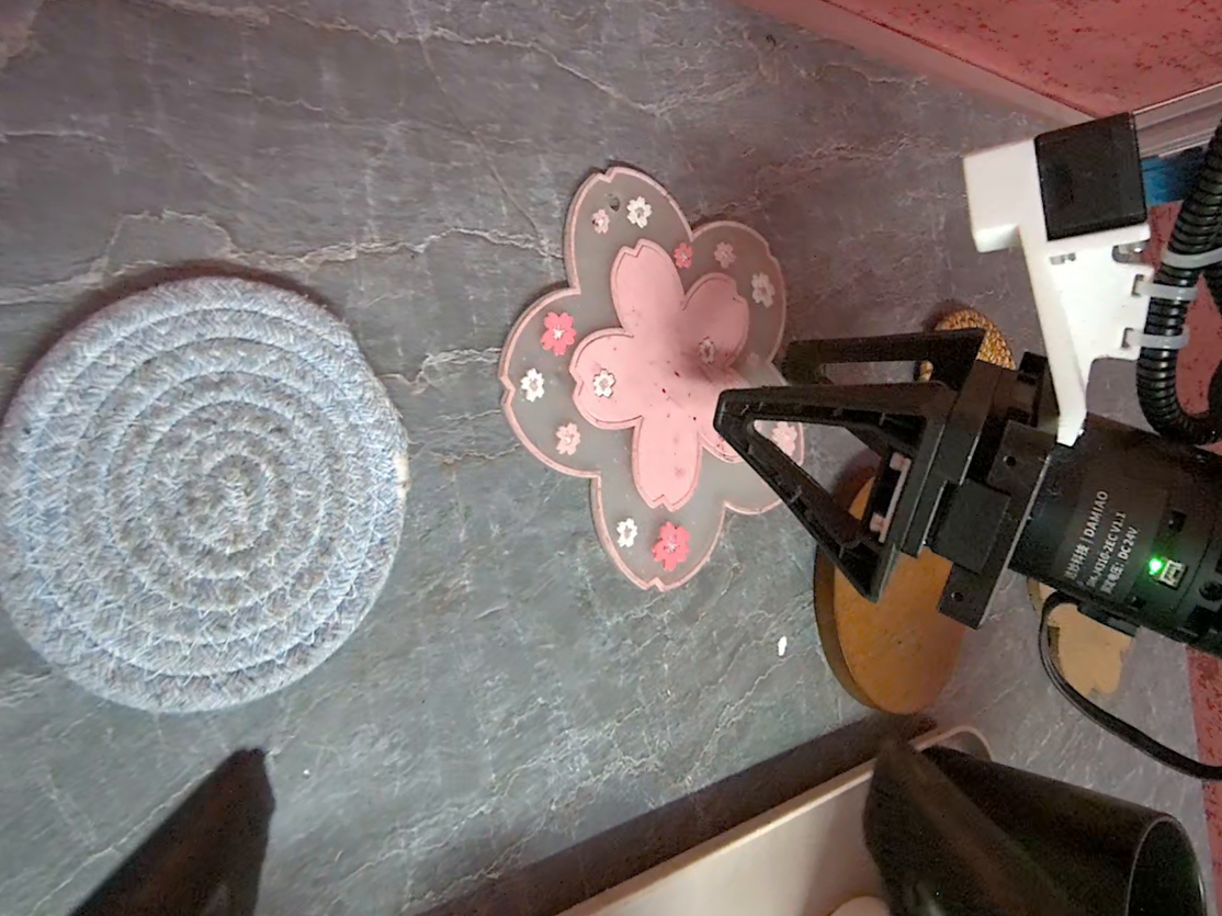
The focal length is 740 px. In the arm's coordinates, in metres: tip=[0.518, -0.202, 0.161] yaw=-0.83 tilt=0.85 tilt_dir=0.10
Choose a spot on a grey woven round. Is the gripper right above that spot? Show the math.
Grey woven round: at (200, 450)
Spot straight below the gripper: (295, 635)
Offset right in the picture ≈ -0.028 m
Offset up in the picture ≈ 0.048 m
Picture right, in the arm's axes = (cos(yaw), sin(yaw)) = (cos(-0.83), sin(-0.83)) = (0.675, -0.738)
Picture up, in the arm's axes = (-sin(yaw), cos(yaw)) = (0.738, 0.675)
Move = offset right × picture right + offset up × picture up = -0.028 × (0.675, -0.738) + 0.048 × (0.738, 0.675) = (0.017, 0.053) m
Target = tip + move = (0.518, -0.202) + (0.017, 0.053) = (0.535, -0.149) m
Distance to move = √(0.017² + 0.053²) = 0.056 m
Lined up (within 0.02 m)? 0.056 ≥ 0.02, so no
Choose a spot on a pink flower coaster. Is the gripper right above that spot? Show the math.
Pink flower coaster: at (660, 327)
Spot straight below the gripper: (295, 635)
Offset right in the picture ≈ 0.138 m
Offset up in the picture ≈ 0.100 m
Picture right, in the arm's axes = (cos(yaw), sin(yaw)) = (cos(-0.83), sin(-0.83)) = (0.675, -0.738)
Picture up, in the arm's axes = (-sin(yaw), cos(yaw)) = (0.738, 0.675)
Move = offset right × picture right + offset up × picture up = 0.138 × (0.675, -0.738) + 0.100 × (0.738, 0.675) = (0.167, -0.034) m
Target = tip + move = (0.518, -0.202) + (0.167, -0.034) = (0.685, -0.236) m
Distance to move = √(0.167² + (-0.034)²) = 0.170 m
Lined up (within 0.02 m)? 0.170 ≥ 0.02, so no
